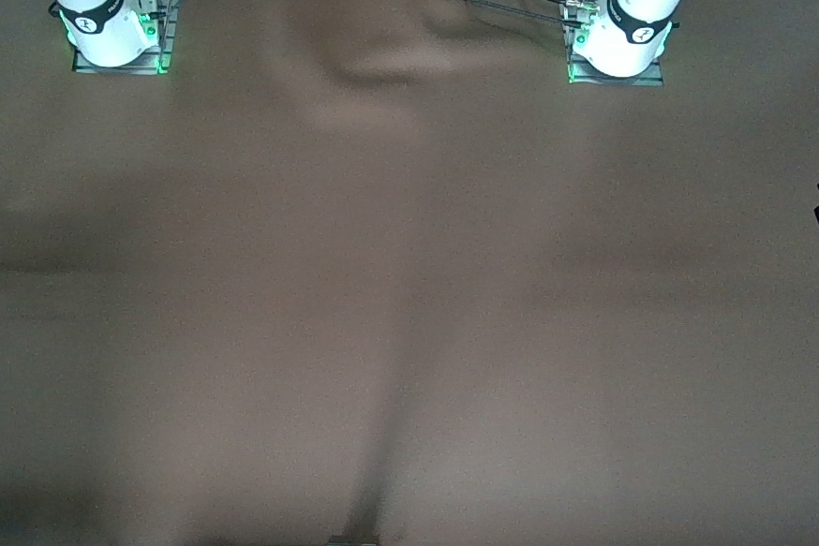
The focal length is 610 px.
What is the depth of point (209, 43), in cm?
127.4
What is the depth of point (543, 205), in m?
1.155
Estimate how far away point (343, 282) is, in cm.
110.7
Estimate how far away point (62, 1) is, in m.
1.111
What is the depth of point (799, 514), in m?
0.984
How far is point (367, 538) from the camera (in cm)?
96.9
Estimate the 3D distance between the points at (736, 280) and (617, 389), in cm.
31.0
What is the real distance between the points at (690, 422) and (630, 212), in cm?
39.1
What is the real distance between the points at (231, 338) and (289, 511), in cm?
30.6
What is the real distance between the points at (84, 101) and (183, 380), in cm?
61.8
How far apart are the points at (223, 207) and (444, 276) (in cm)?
43.6
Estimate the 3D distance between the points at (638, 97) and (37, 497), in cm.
132.4
